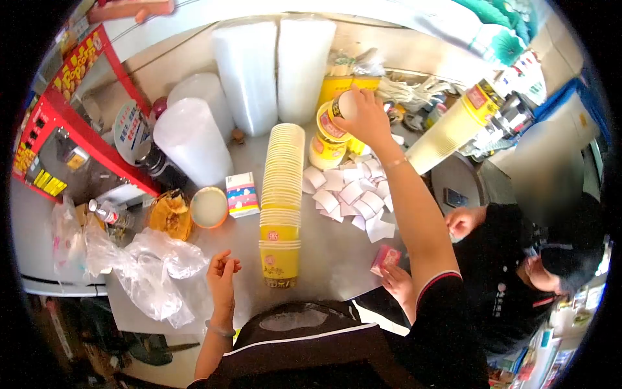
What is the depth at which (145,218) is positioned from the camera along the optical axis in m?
0.526

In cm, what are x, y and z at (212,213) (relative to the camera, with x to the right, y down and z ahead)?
(-29.1, 4.9, 52.3)

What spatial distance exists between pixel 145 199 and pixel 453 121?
3.346 feet

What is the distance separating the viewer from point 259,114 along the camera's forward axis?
24.64 inches

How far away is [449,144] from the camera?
0.539 m

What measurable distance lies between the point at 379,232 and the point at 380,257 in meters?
0.083

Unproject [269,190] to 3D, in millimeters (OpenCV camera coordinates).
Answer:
(-120, -18, 536)

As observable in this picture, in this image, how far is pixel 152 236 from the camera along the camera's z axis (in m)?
0.415

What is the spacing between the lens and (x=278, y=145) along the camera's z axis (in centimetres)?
57.8

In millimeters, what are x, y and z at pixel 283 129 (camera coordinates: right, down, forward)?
(-95, -211, 599)

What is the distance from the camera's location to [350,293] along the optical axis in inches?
22.06

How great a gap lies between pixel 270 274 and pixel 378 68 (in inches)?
30.67

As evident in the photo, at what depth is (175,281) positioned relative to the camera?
1.512 feet

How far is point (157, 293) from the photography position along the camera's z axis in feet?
1.281

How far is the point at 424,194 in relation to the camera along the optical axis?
296 mm

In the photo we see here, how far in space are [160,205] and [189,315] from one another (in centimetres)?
37.4
